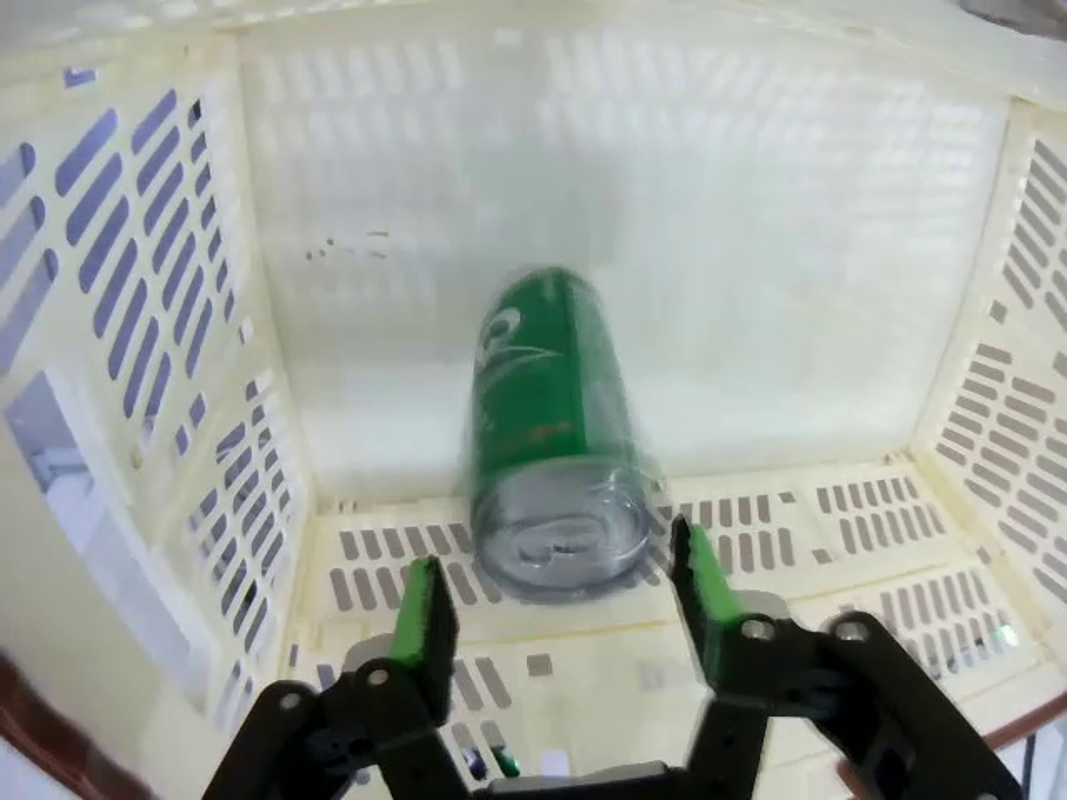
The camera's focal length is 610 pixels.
The slim green metal can @ (544,400) width? Tell me briefly. -> 4.5 centimetres wide.
distance from camera to the cream-white slotted plastic shopping basket @ (667,217)? Tell me briefly. -> Looks like 24.2 centimetres.
In this picture, how far from the camera is the slim green metal can @ (544,400)? Tell me briefly. -> About 16.6 centimetres from the camera.
